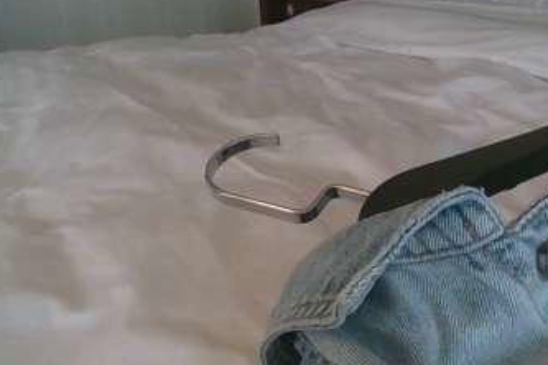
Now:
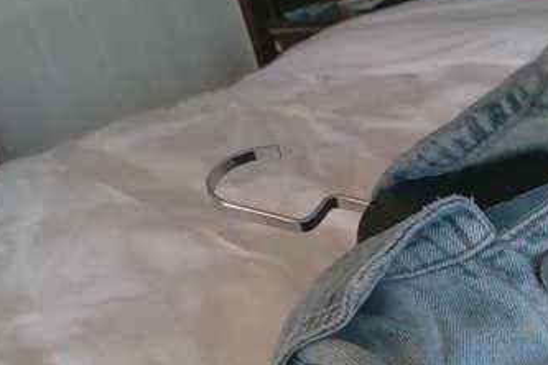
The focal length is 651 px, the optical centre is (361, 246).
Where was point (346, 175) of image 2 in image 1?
[362, 127]
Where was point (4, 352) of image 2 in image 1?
[9, 216]
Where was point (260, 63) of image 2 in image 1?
[267, 20]
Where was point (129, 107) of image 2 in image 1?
[123, 35]
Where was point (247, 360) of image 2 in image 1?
[259, 264]
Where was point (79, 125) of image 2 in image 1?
[69, 40]
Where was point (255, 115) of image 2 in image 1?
[270, 62]
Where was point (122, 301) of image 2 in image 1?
[134, 194]
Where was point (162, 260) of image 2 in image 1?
[175, 166]
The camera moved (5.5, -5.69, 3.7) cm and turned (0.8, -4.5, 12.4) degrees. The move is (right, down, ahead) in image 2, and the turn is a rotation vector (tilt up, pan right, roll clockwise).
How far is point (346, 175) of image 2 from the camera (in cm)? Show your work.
Match in image 1: (362, 127)
Lens distortion: small
With the camera's turn undone = (362, 127) rotated by (-0.8, 4.5, -12.4) degrees = (388, 133)
Shift in x = 388 - 346 = 42 px
Pixels from centre = 388 - 361 = 27 px
Depth = (focal length * move right - pixels from centre * move ahead) / shift = (651 * 5.5 - 27 * 3.7) / 42 = (3580.5 - 99.9) / 42 = 3480.6 / 42 = 82.9 cm
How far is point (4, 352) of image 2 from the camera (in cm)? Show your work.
Match in image 1: (9, 216)
Lens distortion: small
With the camera's turn undone = (9, 216) rotated by (-0.8, 4.5, -12.4) degrees = (75, 294)
Shift in x = 75 - 4 = 71 px
Pixels from centre = 75 - 361 = -286 px
Depth = (focal length * move right - pixels from centre * move ahead) / shift = (651 * 5.5 - (-286) * 3.7) / 71 = (3580.5 - (-1058.2)) / 71 = 4638.7 / 71 = 65.3 cm
